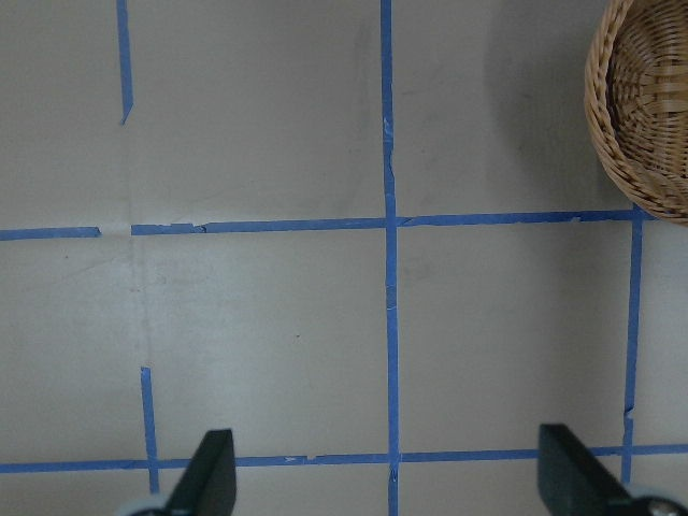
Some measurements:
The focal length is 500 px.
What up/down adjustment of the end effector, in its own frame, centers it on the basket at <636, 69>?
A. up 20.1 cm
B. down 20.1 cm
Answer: A
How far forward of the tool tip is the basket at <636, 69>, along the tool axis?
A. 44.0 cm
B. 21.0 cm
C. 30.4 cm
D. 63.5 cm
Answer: C
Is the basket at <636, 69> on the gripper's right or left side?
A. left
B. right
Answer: B
